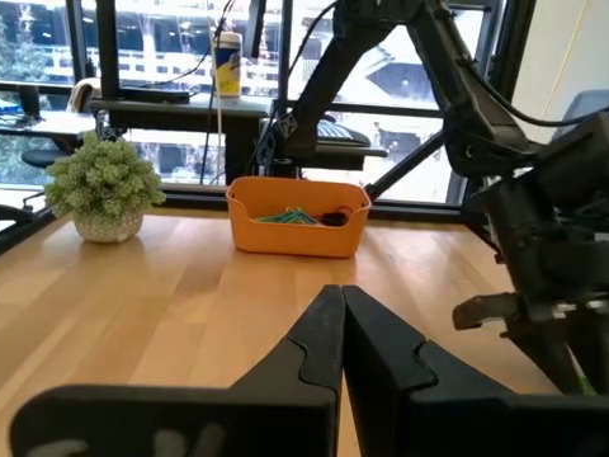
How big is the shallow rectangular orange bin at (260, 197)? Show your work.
Real span: about 18.5 cm
Opposite edges: (230, 212), (365, 221)
Span in the image = sqrt((365 - 230)^2 + (221 - 212)^2) = 135 px
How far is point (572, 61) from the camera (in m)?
2.53
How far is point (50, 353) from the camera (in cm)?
35.6
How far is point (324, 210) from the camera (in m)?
0.68
